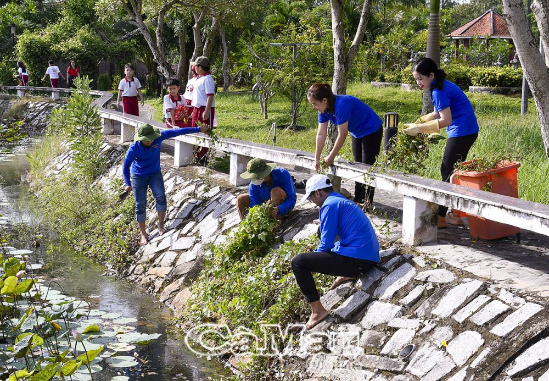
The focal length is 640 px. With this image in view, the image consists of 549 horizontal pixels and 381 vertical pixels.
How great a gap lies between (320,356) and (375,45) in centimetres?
2320

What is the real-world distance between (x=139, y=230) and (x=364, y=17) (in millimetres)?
5871

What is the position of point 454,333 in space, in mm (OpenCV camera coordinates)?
(1192, 947, 4223)

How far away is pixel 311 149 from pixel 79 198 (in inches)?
166

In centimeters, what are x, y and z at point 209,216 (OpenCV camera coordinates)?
(-84, 33, 825)

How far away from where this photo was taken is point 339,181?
651cm

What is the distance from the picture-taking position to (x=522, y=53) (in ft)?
21.5

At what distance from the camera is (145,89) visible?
33.1m

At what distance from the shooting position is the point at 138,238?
891 centimetres

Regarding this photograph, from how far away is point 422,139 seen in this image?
5836 mm

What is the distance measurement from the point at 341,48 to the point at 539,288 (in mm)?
7053

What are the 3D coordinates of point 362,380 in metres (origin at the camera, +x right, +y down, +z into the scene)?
(0.60, 1.31, 4.38)

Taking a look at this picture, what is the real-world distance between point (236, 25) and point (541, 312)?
70.7 feet

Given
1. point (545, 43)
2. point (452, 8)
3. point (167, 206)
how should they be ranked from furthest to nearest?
point (452, 8) → point (167, 206) → point (545, 43)

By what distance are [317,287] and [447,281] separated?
1227mm

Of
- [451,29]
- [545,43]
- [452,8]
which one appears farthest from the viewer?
[451,29]

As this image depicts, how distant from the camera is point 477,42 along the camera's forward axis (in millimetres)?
31812

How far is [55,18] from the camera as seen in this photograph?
3750cm

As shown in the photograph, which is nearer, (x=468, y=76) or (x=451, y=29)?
(x=468, y=76)

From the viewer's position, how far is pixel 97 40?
3291 cm

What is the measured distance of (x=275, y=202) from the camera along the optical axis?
665cm

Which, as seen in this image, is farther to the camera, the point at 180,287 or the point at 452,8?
the point at 452,8

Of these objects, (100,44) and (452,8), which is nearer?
(100,44)
